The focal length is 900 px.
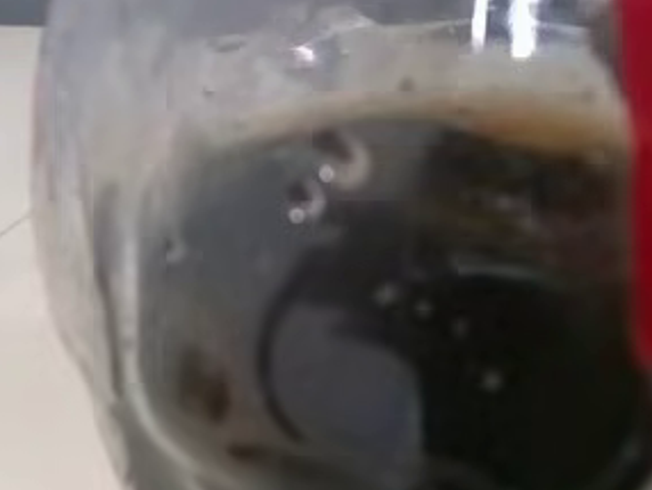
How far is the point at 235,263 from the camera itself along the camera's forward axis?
13.7cm

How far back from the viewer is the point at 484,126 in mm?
154

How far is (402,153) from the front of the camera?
146mm

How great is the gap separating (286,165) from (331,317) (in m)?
0.030

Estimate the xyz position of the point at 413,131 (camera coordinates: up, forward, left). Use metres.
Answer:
(0.019, 0.153, -0.015)

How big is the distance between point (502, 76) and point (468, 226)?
42 mm

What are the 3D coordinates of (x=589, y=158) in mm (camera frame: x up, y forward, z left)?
(14, 148, -43)

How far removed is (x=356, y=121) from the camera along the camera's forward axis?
15.5 cm

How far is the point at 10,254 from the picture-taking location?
40.2 cm

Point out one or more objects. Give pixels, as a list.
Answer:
- drink (498, 463)

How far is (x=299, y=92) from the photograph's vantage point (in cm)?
16.9

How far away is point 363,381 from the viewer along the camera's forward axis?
0.386ft

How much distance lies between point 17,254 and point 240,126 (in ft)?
0.883

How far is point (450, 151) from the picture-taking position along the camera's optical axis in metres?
0.147
